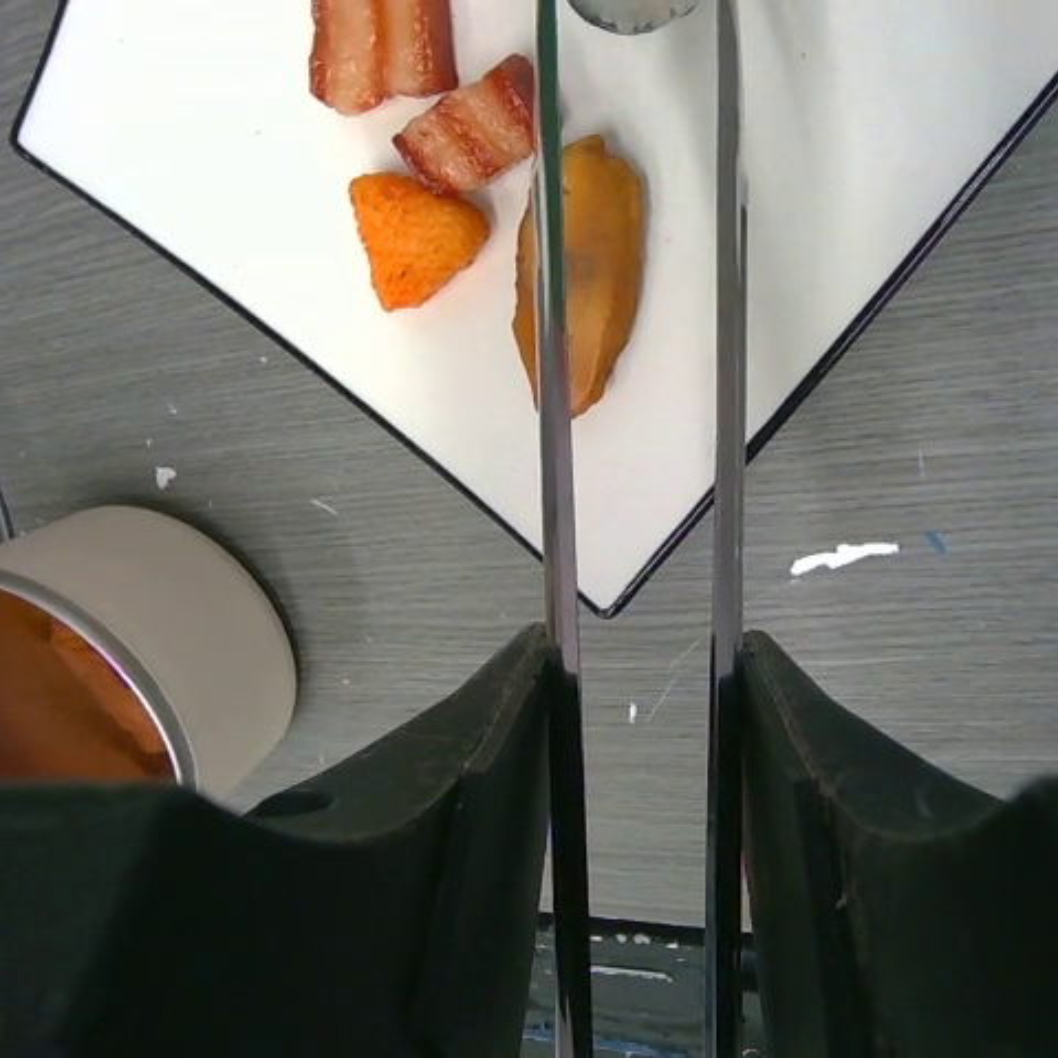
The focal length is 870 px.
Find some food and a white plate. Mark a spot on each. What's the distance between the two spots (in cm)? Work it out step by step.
Food: at (422, 236), depth ≈ 21.6 cm
White plate: at (173, 111), depth ≈ 22.8 cm
Difference in the image plane ≈ 8.0 cm
Depth difference = 22.8 - 21.6 = 1.2 cm
Distance = √(difference in the image plane² + depth difference²) = √(8.0² + 1.2²) = 8.1 cm
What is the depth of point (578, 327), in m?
0.214
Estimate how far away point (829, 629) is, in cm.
25.7
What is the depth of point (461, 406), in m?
0.242
